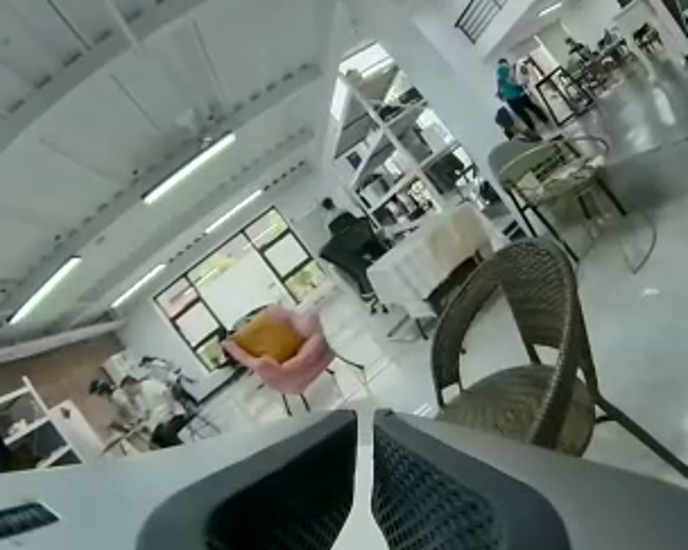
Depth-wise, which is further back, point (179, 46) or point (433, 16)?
Point (433, 16)
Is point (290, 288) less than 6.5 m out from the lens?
Yep
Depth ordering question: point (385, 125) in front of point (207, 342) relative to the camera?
Yep
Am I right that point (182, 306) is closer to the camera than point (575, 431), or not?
Nope
